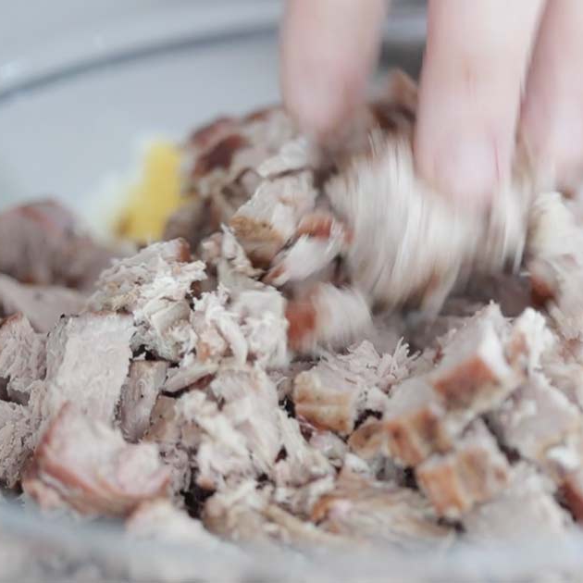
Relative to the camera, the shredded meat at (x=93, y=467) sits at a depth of 270 millimeters.
